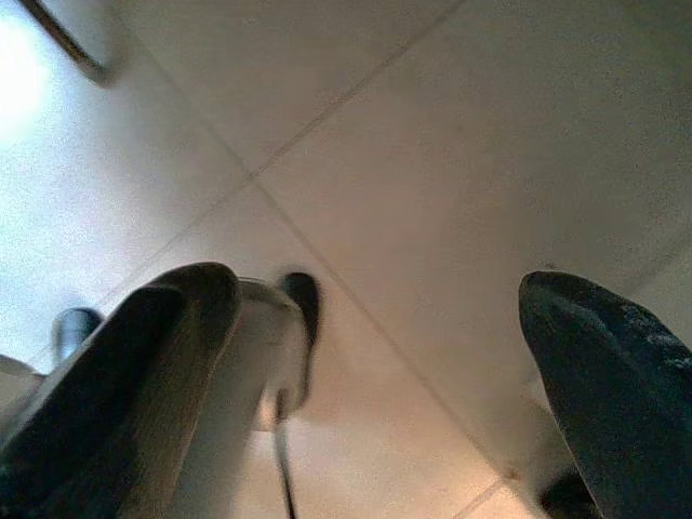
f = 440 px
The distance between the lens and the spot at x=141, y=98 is 60.3 centimetres.
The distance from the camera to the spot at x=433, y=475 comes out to 63.3 centimetres.
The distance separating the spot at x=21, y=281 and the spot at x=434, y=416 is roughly 60.9 centimetres.
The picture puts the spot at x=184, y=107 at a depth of 60.3 centimetres.
